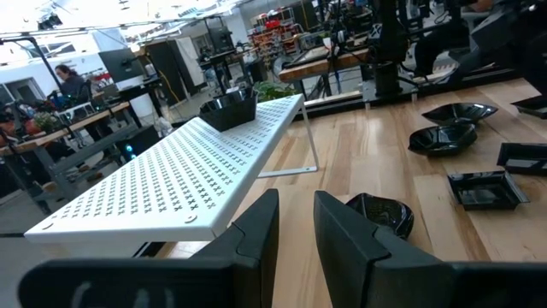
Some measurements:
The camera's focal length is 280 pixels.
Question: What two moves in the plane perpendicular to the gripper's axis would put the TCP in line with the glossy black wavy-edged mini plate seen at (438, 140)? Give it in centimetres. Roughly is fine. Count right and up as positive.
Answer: [+24, -7]

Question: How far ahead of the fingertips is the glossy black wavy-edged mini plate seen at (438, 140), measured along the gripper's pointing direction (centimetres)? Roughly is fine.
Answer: 31

